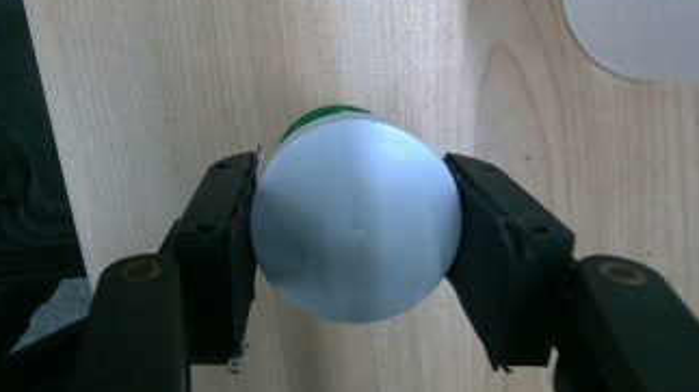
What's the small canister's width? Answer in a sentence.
The small canister measures 39 mm across.
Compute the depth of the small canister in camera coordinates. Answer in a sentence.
The z-distance from the camera to the small canister is 85 mm.
